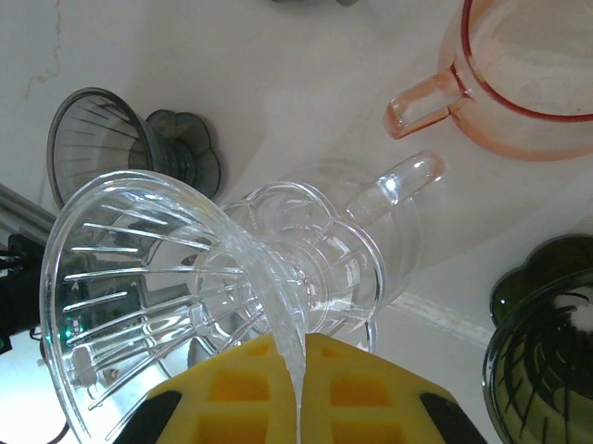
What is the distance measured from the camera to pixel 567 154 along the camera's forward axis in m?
0.19

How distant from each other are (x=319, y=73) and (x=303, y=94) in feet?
0.06

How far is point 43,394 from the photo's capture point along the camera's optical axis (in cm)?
48.5

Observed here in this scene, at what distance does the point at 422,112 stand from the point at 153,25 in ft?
0.83

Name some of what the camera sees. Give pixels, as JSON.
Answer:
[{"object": "clear glass dripper", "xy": [185, 277]}]

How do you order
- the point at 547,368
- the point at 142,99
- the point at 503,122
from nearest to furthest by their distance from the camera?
1. the point at 547,368
2. the point at 503,122
3. the point at 142,99

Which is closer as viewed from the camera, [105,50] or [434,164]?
[434,164]

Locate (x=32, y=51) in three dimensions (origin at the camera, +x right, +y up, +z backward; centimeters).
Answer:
(-27.4, 17.9, -37.8)

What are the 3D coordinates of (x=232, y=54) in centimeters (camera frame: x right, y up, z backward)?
(-4.7, 12.7, -27.3)

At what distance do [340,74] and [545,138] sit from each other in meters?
0.13

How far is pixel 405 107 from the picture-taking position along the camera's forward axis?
15.9cm

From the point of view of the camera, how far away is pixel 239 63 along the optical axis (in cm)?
27.1

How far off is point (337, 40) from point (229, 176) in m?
0.13

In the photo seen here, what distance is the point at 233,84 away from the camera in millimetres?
277

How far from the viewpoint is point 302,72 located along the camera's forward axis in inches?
9.88

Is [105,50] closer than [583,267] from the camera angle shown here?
No

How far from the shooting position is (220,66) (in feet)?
0.92

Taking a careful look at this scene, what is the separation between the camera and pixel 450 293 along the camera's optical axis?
23.1cm
